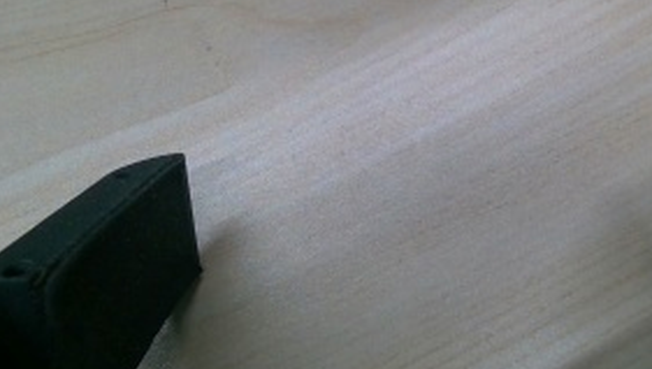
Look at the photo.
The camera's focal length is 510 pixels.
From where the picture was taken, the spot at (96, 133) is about 121 millimeters away.
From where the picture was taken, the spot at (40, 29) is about 135 millimeters away.
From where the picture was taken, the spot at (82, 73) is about 128 millimeters away.
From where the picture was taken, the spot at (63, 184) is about 117 millimeters away.
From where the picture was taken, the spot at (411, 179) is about 107 millimeters away.
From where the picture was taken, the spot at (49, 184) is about 118 millimeters away.
